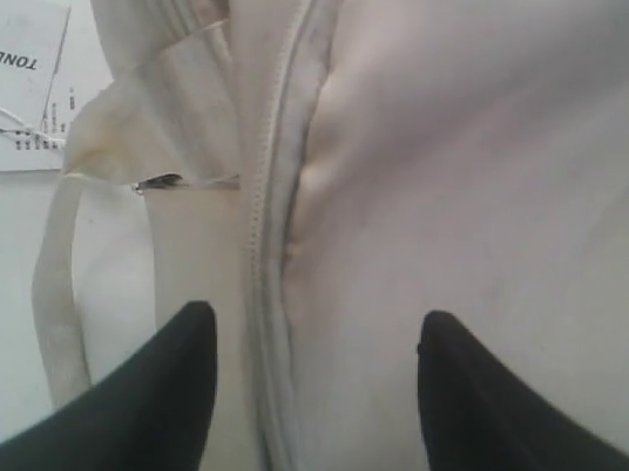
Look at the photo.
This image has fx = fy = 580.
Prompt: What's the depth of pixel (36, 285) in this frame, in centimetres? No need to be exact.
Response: 29 cm

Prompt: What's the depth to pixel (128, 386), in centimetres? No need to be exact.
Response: 9 cm

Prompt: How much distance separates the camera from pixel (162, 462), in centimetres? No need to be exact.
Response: 9 cm

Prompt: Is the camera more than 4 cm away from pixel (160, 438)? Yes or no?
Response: yes

